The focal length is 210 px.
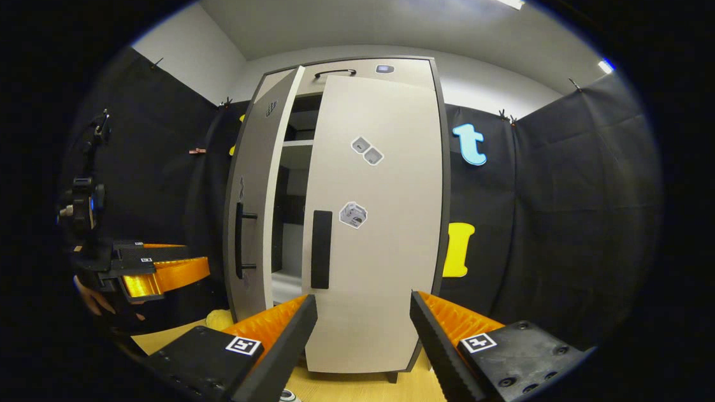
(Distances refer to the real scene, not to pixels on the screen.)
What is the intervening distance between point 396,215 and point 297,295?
1.240ft

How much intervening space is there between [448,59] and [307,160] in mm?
1528

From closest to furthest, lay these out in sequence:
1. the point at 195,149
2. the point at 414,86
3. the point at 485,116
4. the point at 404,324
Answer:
the point at 404,324
the point at 414,86
the point at 195,149
the point at 485,116

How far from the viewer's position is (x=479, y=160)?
921 millimetres

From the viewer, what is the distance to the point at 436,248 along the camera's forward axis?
35.0cm

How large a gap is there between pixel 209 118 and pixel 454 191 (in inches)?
59.03

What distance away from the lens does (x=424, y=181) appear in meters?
0.36

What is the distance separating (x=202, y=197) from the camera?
871mm

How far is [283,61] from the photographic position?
119.5cm

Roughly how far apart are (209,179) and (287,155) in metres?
0.68

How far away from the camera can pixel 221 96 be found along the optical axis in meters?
1.10

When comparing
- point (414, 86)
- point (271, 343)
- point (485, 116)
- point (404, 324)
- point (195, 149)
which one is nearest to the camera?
point (271, 343)

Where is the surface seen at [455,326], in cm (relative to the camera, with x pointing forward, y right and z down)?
(8.1, 5.3, 7.7)

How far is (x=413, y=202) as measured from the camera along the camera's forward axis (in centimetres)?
36.0

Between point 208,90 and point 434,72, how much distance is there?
4.817 feet

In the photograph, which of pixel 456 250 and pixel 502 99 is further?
pixel 502 99

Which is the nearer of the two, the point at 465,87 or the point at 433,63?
the point at 433,63

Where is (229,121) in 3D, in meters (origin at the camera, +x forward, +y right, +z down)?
(0.953, -0.765, -0.542)

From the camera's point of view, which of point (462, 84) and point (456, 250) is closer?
point (456, 250)

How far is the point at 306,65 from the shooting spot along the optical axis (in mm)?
477

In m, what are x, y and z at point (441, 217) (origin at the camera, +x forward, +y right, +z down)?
(0.357, 0.157, 0.035)

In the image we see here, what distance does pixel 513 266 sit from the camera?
0.78 meters

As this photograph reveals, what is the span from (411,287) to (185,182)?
1.14 metres
